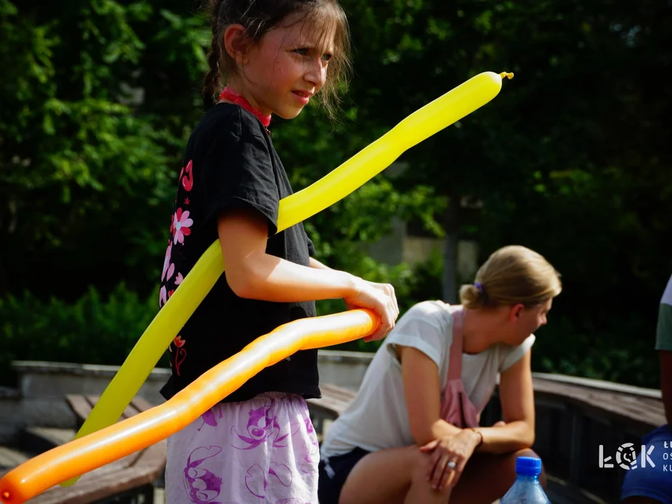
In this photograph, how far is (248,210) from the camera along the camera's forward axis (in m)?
1.69

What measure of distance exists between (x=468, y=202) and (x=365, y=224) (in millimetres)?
2502

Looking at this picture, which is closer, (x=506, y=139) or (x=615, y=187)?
(x=506, y=139)

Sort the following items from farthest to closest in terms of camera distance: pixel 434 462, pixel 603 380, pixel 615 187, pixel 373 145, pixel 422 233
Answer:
pixel 422 233 → pixel 615 187 → pixel 603 380 → pixel 434 462 → pixel 373 145

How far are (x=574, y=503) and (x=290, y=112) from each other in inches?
154

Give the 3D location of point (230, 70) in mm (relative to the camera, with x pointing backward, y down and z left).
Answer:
(-1938, -394, 228)

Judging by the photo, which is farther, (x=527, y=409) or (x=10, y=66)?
(x=10, y=66)

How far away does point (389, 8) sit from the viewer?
28.3 ft

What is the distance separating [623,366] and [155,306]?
473cm

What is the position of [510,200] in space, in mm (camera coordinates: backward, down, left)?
(-8556, -491, -1654)

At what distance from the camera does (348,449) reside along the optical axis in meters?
3.58

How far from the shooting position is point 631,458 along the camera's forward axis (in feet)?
14.4

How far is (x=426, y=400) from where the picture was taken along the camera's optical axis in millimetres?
3301

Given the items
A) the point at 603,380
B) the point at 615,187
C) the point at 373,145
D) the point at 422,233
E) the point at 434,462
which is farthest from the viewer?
the point at 422,233

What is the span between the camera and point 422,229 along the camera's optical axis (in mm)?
18517

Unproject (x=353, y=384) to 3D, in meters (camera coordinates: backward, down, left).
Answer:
(-8.49, 1.26, -0.16)

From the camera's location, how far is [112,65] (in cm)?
1033

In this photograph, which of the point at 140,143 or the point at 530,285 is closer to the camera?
the point at 530,285

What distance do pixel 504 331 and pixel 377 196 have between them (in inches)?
308

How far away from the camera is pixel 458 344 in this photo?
11.5 feet

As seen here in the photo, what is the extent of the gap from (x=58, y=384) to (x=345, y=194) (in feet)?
21.0

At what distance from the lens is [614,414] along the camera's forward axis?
4676 millimetres

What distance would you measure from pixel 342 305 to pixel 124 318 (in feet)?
8.06
